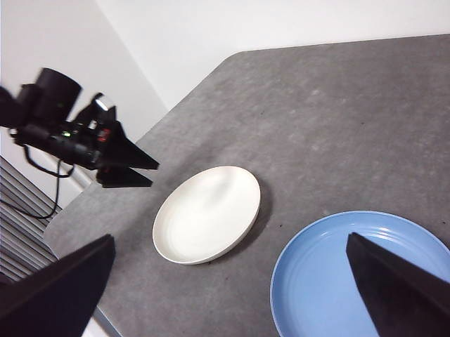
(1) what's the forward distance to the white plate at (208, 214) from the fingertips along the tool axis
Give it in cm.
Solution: About 38.2 centimeters along the axis.
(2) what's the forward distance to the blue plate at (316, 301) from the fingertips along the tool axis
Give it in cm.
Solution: About 18.4 centimeters along the axis.
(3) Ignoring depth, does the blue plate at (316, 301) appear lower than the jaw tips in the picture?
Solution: Yes.
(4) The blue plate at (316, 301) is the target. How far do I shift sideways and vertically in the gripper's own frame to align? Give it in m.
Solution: In the tool frame, pointing the fingers straight at the blue plate at (316, 301) calls for a shift of 0.099 meters to the right and 0.207 meters down.
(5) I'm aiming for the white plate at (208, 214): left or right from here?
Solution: My answer: left.
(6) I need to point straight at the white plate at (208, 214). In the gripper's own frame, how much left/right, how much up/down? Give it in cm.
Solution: Move 3.9 centimeters to the left and 20.5 centimeters down.
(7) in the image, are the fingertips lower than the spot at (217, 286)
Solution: No.
